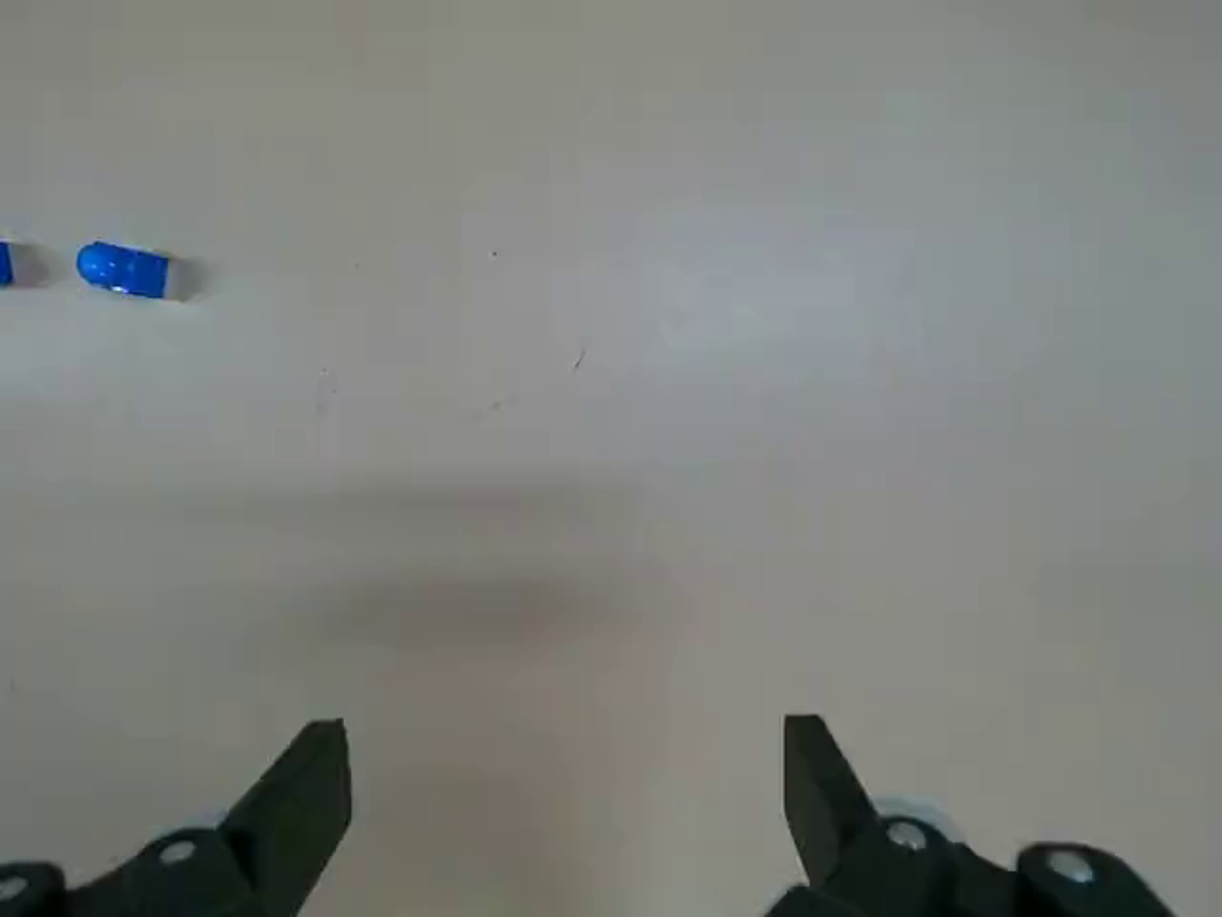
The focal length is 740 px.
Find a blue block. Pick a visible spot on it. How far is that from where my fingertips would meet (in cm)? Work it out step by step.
Where the fingertips would meet: pixel (573, 721), depth ~ 15.6 cm
Blue block: pixel (126, 268), depth ~ 49.4 cm
Ahead = object depth - fingertip depth = 49.4 - 15.6 = 33.8 cm
Right of the fingertips ~ -32.0 cm
Down from the fingertips ~ -18.5 cm
Total distance = sqrt(ahead**2 + right**2 + down**2) = sqrt(33.8**2 + (-32.0)**2 + (-18.5)**2) = 50.1 cm
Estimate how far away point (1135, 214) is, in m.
0.54
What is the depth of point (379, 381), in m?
0.56
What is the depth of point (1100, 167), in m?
0.53
